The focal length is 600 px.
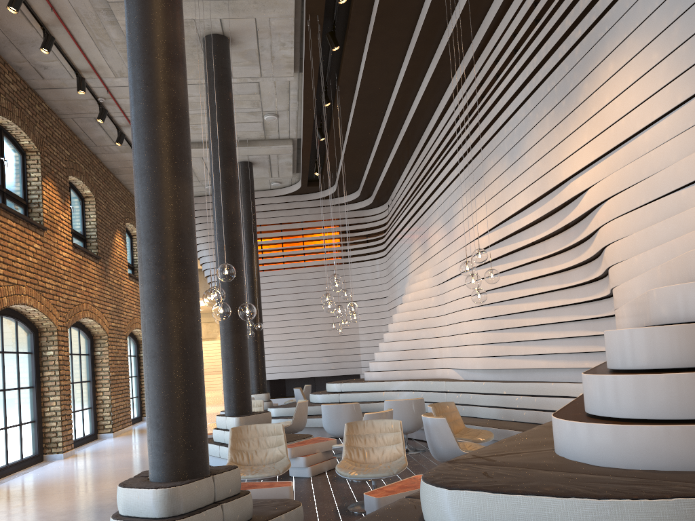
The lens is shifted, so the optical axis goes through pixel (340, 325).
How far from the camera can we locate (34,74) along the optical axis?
9.36m

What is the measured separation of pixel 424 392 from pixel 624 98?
618 centimetres

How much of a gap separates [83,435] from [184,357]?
9.70m

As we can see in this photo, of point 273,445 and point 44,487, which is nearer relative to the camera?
point 273,445

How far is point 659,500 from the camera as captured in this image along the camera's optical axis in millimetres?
1810

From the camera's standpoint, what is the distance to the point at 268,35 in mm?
8473

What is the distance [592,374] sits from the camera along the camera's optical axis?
2587 mm

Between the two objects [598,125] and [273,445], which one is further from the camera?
[273,445]

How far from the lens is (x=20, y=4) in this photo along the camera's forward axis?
7.17 metres

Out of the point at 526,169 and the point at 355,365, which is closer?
the point at 526,169

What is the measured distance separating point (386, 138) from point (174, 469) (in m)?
9.42

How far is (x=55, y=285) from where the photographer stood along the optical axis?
33.8ft

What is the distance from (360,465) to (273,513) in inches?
65.1

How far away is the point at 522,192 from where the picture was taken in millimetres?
6484

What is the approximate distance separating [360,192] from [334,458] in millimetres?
9340

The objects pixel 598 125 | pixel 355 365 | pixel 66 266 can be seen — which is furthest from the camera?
pixel 355 365

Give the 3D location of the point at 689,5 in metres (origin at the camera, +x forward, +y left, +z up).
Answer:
(3.73, -2.18, 1.99)

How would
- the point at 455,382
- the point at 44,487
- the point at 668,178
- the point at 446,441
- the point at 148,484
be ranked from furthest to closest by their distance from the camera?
the point at 455,382 → the point at 44,487 → the point at 446,441 → the point at 668,178 → the point at 148,484

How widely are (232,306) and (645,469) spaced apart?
654 centimetres

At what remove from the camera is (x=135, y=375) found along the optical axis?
16605mm

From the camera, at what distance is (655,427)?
2.16 m

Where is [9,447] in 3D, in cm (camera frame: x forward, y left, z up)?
(902, 499, -184)

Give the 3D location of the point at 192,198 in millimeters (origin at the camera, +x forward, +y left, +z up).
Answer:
(3918, 970, 831)
